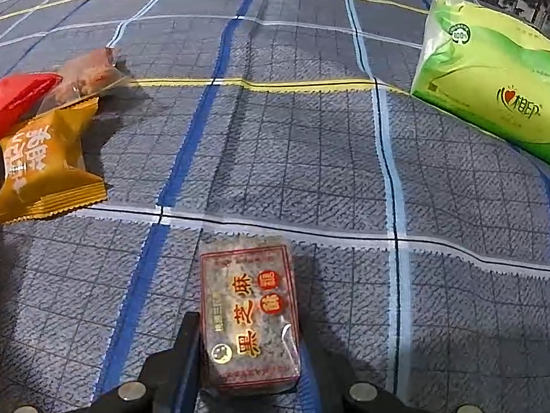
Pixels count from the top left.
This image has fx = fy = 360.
**Question:** Moving the orange packet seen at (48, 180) toward the red-printed pouch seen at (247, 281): is that a move to the left or to the right in this view?
**Answer:** Right.

**Question:** Using the red-printed pouch as the anchor, which vertical direction in the image is the orange packet? Answer up or down.
**Answer:** Up.

**Question:** To put the green tissue pack at the red-printed pouch, which way in the frame must it move? Answer with up or down.
**Answer:** Down.

**Question:** If the fingers spread to 50 millimetres, is the red-printed pouch too wide for them? Answer yes or no.
**Answer:** No.

**Question:** State whether the green tissue pack lies to the right or left of the orange packet as seen in the image.
**Answer:** Right.

